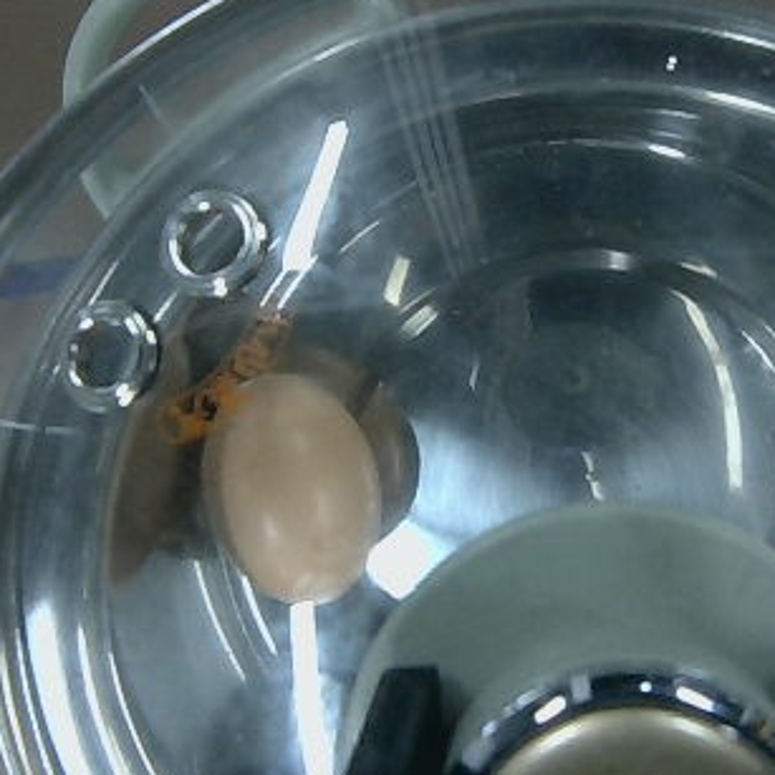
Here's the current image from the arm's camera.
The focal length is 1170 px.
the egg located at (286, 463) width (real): 1.7 in
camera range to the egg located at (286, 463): 11.0 in
